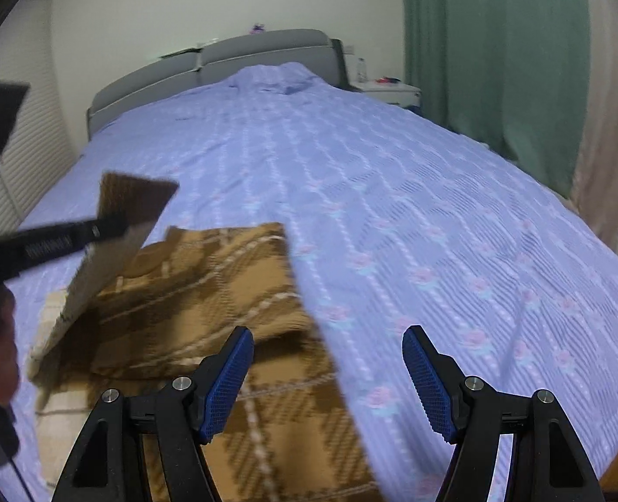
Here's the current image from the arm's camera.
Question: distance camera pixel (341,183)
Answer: 384 mm

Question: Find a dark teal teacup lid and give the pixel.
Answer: Not found

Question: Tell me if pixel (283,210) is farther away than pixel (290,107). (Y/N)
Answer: N

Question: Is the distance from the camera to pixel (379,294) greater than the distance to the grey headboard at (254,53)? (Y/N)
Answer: N

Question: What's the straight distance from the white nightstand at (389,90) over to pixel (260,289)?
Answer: 1916 mm

